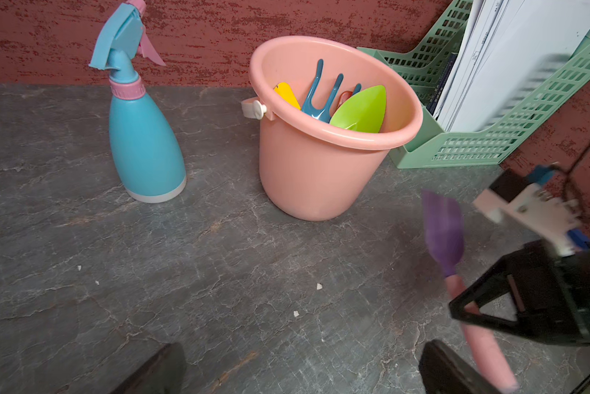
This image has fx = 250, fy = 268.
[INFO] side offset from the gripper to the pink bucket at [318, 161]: 1.8 centimeters to the right
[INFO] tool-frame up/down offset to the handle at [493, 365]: 13.4 centimeters down
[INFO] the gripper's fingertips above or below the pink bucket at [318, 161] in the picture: below
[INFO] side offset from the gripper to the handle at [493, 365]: 17.7 centimeters to the right
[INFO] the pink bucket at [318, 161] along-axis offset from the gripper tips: 21.4 centimeters
